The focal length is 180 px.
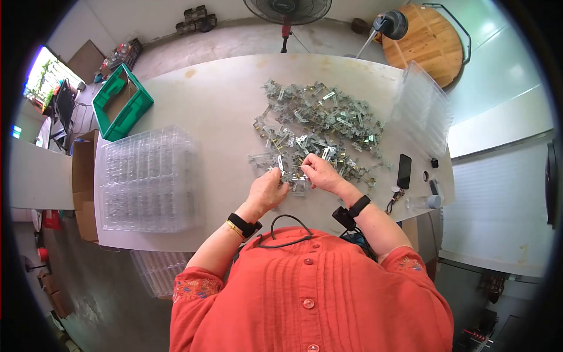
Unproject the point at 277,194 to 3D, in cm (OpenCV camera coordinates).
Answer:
(-1.6, 2.8, 43.8)

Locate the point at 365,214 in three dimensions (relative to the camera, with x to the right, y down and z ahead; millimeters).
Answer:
(191, 75, 395)

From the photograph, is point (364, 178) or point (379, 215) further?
point (364, 178)

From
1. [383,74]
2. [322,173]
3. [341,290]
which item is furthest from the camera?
[383,74]

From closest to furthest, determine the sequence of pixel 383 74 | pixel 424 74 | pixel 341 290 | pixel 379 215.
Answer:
pixel 341 290, pixel 379 215, pixel 424 74, pixel 383 74

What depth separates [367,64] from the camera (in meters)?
0.831

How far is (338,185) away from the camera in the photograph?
1.407ft

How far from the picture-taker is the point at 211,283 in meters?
0.300

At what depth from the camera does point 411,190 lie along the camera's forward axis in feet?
2.439

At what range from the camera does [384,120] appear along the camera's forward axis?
75.1cm

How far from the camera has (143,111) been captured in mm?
658

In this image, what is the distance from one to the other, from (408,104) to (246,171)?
79.5cm

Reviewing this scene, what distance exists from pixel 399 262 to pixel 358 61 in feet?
3.419

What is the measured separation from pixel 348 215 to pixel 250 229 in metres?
0.246

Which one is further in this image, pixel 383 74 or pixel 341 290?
pixel 383 74

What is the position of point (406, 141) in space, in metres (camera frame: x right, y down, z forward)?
(0.600, -0.202, 0.731)

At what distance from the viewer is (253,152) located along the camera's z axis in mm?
686

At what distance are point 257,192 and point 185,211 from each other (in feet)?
0.896

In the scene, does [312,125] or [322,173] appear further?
[312,125]

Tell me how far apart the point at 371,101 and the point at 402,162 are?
339mm

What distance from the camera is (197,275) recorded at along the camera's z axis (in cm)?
29.3

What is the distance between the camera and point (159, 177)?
46.2cm

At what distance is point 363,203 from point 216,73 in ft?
2.758
